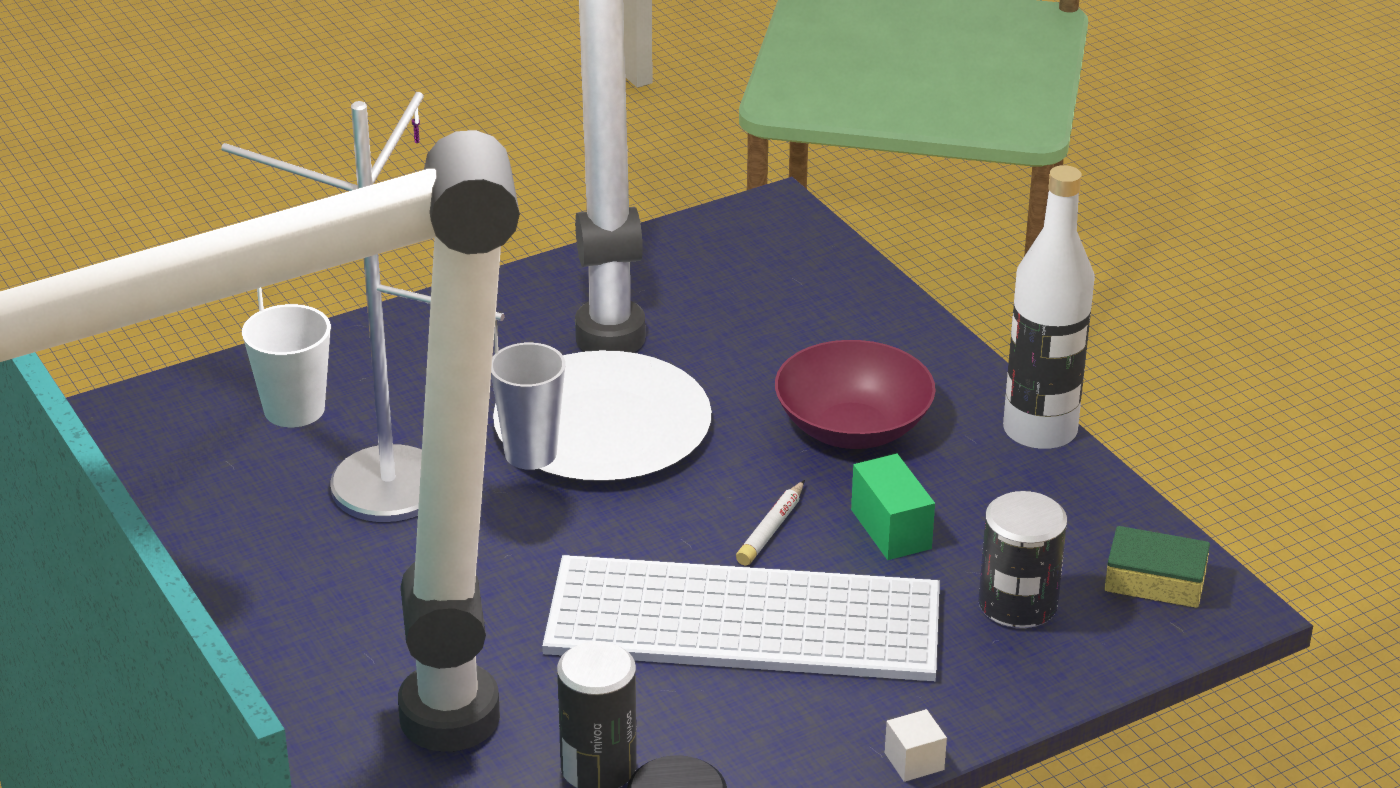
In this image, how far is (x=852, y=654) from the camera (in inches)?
95.99

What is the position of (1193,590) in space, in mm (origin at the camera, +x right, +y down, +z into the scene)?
(459, 183, 2506)

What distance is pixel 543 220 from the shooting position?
421.3cm

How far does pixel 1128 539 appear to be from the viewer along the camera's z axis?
254.2 cm

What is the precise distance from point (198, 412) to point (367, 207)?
0.772 metres

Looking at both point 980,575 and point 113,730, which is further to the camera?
point 980,575

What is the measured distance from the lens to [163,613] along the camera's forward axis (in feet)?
6.628

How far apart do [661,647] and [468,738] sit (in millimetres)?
207

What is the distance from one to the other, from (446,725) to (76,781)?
1.492 feet

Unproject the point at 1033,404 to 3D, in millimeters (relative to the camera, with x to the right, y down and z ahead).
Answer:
(333, 10, 2689)

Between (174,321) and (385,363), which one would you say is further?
(174,321)

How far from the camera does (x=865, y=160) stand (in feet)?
14.323

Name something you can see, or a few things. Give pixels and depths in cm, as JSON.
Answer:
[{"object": "bottle", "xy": [1050, 325], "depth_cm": 262.9}, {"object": "can", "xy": [597, 715], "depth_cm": 225.9}]

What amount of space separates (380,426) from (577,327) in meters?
0.312

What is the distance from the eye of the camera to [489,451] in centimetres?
270.9

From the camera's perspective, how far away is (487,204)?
2040mm

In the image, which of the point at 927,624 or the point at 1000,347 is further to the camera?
the point at 1000,347

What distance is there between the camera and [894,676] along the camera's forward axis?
95.79 inches
